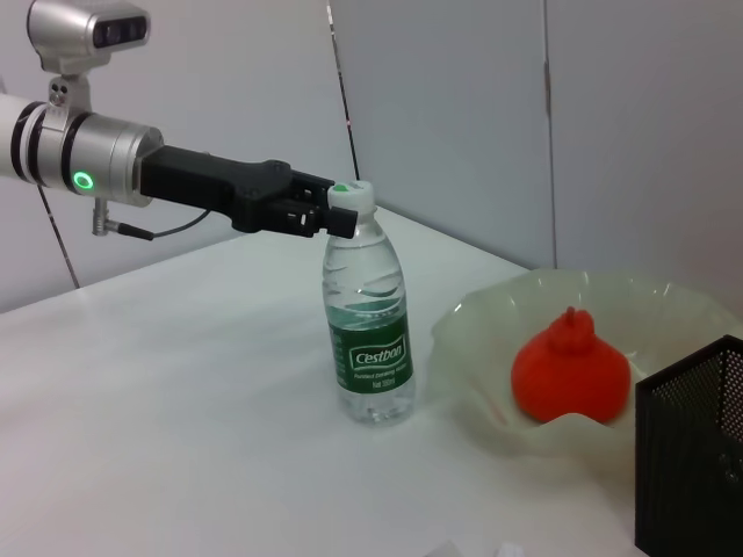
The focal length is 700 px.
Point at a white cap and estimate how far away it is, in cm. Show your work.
Position in the image: (354, 196)
Endpoints: (327, 198), (374, 198)
Span in the image = 374 - 327 = 47 px
Actual span ≈ 3.1 cm
Distance from the camera = focal length × actual span / span in the image = 700 × 3.1 / 47 = 46.2 cm
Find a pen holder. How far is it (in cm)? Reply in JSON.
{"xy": [677, 507], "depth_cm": 35.7}
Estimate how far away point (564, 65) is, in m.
0.599
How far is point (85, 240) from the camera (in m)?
0.847
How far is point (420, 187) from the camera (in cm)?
88.0
